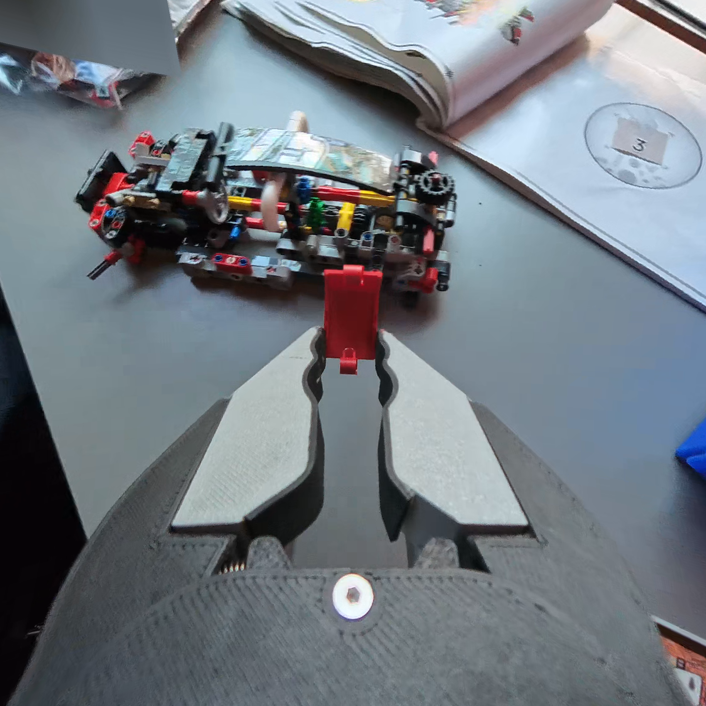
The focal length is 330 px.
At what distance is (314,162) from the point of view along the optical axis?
0.168 metres

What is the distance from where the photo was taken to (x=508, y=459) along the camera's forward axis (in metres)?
0.076

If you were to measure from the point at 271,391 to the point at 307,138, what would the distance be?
5.52 inches

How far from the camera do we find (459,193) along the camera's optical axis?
0.820ft

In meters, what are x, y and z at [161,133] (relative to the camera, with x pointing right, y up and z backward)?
(-0.157, 0.178, -0.280)

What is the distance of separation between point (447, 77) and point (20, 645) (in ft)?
1.638

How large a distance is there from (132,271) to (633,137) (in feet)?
1.241

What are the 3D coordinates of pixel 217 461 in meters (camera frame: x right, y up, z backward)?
(-0.031, -0.025, -0.075)

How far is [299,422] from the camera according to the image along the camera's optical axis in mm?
86

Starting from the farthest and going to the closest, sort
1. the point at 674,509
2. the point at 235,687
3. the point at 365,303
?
the point at 674,509 > the point at 365,303 > the point at 235,687

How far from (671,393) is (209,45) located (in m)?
0.462

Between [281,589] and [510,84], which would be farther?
[510,84]

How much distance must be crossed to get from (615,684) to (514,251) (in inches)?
9.08

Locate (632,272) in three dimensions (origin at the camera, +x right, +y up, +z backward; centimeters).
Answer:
(18.2, 5.2, -22.2)

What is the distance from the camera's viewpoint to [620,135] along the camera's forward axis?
26.3 centimetres

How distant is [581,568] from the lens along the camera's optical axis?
56mm

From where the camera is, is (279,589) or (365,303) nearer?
(279,589)

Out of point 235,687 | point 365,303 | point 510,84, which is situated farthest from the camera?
point 510,84

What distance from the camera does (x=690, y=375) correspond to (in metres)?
0.193

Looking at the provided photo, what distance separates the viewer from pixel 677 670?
0.463 feet

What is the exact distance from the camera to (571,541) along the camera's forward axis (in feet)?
0.197

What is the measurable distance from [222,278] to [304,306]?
0.195 ft
